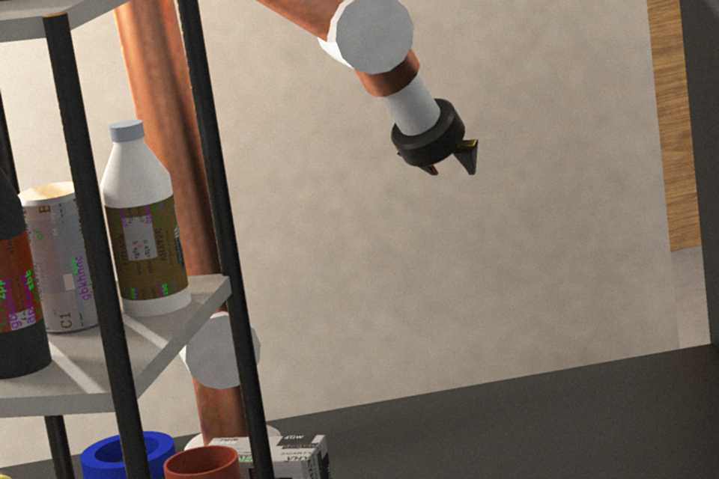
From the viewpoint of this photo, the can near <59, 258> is 1.56 m away.
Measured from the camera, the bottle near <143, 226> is 1.58 m away.
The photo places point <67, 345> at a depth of 1.55 m.
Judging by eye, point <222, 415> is 2.02 m from the camera.
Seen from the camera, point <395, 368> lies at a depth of 2.45 m.
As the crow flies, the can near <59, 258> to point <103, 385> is 0.17 m.
